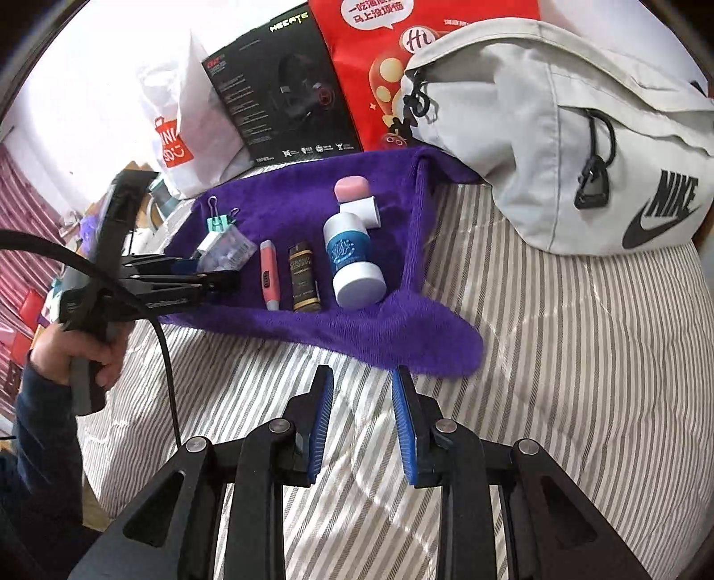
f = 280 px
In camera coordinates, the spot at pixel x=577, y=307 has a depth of 16.0cm.
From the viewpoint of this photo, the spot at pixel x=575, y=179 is 12.3cm away.
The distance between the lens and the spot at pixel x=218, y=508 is 5.4cm.
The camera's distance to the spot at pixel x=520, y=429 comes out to 13.4cm.
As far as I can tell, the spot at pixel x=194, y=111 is 29.0cm from the camera.
